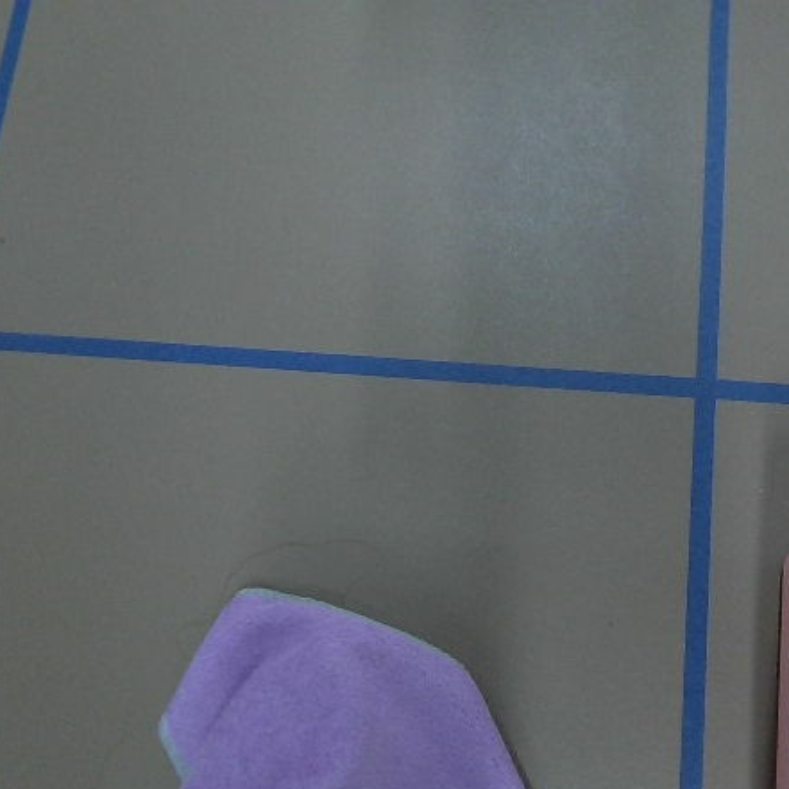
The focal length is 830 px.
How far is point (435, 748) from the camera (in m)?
0.367
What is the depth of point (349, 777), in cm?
33.1
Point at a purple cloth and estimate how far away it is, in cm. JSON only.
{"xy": [324, 734], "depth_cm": 34.2}
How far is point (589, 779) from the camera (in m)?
0.375
